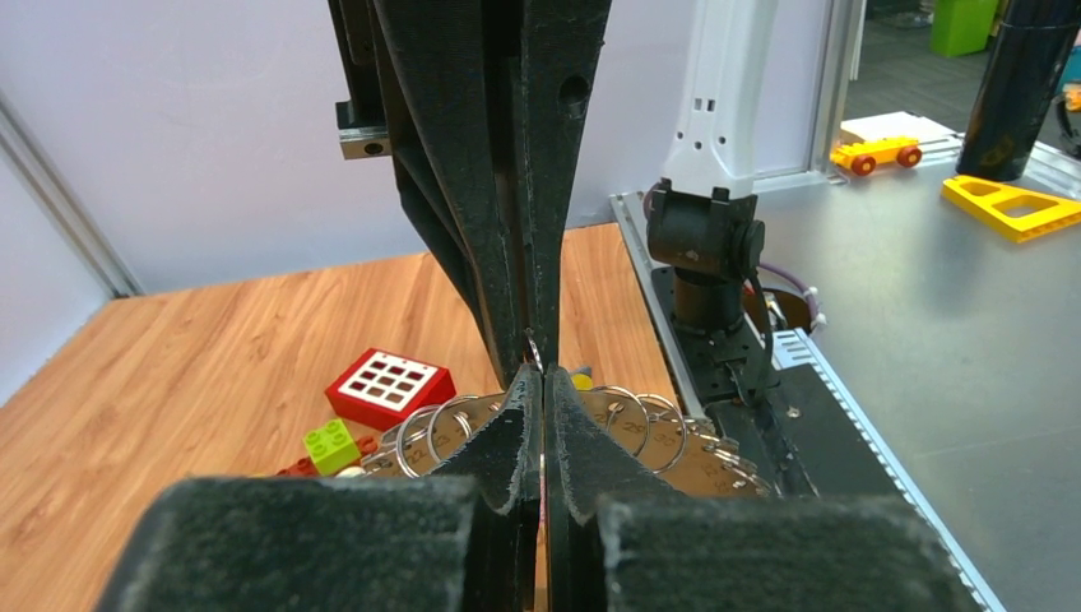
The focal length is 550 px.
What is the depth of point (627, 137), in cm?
74.8
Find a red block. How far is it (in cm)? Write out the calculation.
Pixel: (388, 385)
Edge pixels: (335, 410), (428, 364)
Size in the image = √((428 - 335)² + (410 - 364)²) = 104 px
True size ≈ 9.4 cm
Distance = focal length · true size / size in the image = 550 · 9.4 / 104 = 49.7 cm
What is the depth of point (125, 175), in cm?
72.0
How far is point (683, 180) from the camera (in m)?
0.437
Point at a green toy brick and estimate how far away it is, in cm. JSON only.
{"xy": [328, 440], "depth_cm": 42.3}
